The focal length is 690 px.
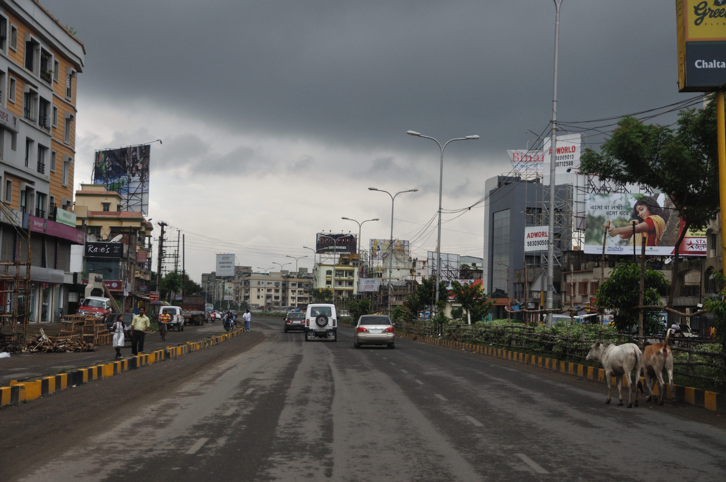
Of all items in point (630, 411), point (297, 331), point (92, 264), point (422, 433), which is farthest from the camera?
point (92, 264)

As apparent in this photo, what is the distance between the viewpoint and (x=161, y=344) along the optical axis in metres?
34.7

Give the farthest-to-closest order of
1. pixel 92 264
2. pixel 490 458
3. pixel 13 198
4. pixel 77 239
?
pixel 92 264 → pixel 77 239 → pixel 13 198 → pixel 490 458

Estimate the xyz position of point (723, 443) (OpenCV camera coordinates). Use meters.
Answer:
(4.74, 2.66, 9.02)

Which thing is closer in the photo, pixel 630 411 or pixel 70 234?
pixel 630 411

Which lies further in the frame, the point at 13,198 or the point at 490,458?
the point at 13,198

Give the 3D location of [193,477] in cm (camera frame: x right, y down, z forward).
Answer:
(-165, 230, 669)

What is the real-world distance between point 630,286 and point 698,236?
39.6 metres

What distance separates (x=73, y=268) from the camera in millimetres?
59906

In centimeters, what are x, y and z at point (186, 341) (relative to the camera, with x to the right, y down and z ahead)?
(-984, 562, 3834)

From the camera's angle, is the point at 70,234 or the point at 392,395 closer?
the point at 392,395

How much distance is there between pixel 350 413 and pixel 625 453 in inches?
180

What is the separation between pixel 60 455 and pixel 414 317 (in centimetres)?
4941

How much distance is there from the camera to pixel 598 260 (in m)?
61.5

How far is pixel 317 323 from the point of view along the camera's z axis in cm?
3994

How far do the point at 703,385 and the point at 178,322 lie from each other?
48967mm

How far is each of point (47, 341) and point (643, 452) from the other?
23761 mm

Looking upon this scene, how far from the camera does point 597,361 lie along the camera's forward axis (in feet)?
48.1

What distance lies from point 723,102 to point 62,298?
151 ft

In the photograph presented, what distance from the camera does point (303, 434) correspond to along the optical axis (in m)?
9.13

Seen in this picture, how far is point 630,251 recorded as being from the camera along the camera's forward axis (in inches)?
2276

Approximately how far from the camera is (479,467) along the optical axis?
727 centimetres

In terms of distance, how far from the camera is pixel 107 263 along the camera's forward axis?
73375 mm
